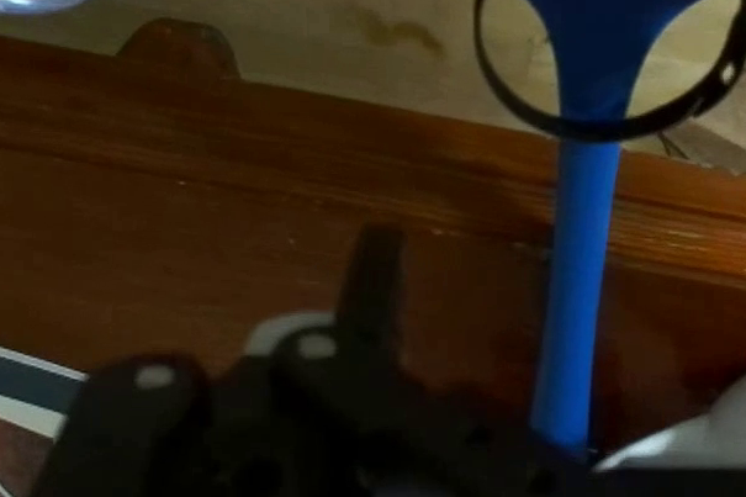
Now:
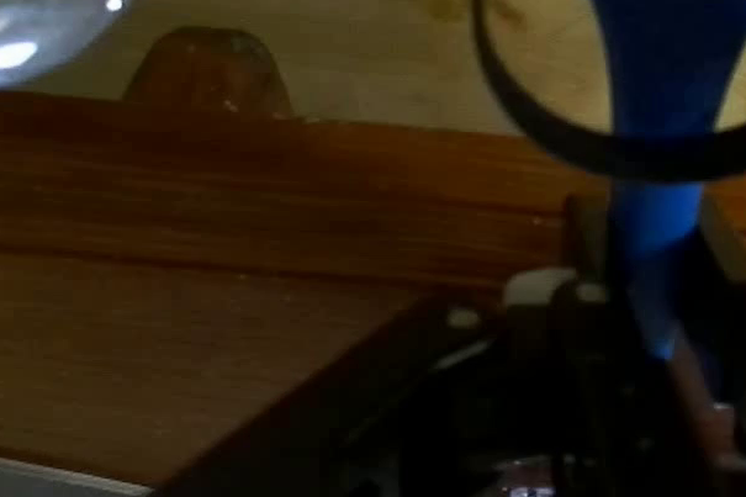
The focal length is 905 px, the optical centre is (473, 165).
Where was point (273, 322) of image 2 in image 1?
[203, 225]
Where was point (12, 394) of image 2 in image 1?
out of view
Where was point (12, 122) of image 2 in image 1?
[27, 60]
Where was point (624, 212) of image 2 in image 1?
moved
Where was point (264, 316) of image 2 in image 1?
[197, 219]
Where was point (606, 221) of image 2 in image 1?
moved
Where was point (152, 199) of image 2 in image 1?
[124, 123]
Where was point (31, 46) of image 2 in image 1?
out of view
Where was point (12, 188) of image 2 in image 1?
[22, 105]
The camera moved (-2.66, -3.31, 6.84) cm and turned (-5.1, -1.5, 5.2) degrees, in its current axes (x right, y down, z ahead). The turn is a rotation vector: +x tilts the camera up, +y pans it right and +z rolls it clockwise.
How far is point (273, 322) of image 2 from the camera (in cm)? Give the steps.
Match in image 1: (203, 225)
Lens distortion: small
Without the rotation = (203, 225) rotated by (5.1, 1.5, -5.2) degrees = (232, 167)
Parallax in y = 167 - 322 = -155 px
Pixels from centre = 167 - 165 = 2 px
Depth = (focal length · move down - pixels from centre · move ahead) / parallax = (905 · (-3.31) - 2 · 6.84) / (-155) = (-2995.55 - 13.68) / (-155) = -3009.23 / (-155) = 19.4 cm
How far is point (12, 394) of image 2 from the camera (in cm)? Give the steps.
Match in image 1: out of view, so can't triangulate
Estimated depth ≈ 22.2 cm
